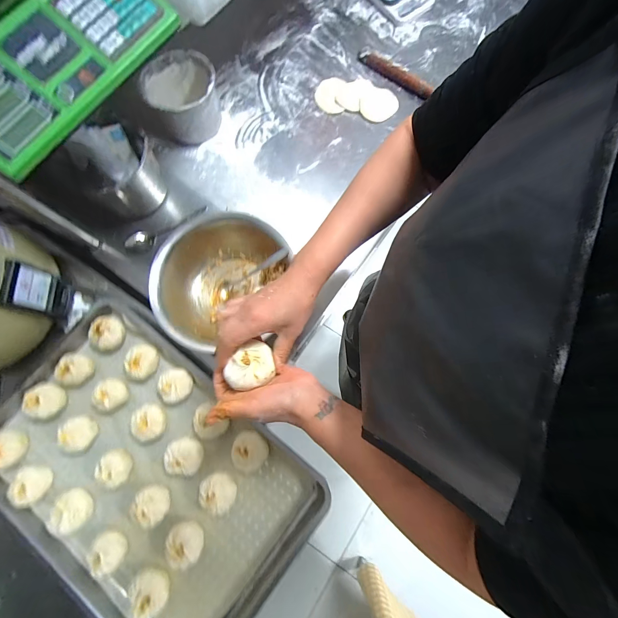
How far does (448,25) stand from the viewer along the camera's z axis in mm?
798

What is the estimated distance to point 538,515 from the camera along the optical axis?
0.16 meters

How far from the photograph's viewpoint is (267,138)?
28.90 inches

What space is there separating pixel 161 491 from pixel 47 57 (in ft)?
2.24

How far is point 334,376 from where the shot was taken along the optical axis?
4.369 feet

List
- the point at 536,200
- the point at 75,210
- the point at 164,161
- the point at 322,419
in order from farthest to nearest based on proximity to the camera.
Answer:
the point at 164,161 > the point at 75,210 > the point at 322,419 > the point at 536,200

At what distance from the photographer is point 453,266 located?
219mm

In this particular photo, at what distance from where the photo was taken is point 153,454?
1.887ft

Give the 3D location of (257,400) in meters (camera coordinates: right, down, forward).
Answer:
(-0.058, 0.104, 0.343)

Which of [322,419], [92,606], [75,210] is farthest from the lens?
[75,210]

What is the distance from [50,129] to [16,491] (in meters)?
0.58

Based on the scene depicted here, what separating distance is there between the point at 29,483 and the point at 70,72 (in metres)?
0.66

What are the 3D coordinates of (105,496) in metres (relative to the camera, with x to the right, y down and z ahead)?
(-0.370, 0.341, 0.551)

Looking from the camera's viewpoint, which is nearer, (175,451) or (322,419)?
(322,419)

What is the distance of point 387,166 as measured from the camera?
0.34m

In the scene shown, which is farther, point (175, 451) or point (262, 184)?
point (262, 184)

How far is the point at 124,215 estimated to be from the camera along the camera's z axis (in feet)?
2.16

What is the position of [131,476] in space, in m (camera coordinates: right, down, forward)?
(-0.330, 0.312, 0.565)

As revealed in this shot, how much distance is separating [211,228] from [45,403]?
451 millimetres

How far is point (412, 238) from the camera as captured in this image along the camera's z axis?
271 mm

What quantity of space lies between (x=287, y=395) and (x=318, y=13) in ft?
3.32

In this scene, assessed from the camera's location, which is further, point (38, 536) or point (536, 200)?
point (38, 536)

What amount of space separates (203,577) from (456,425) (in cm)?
58.6
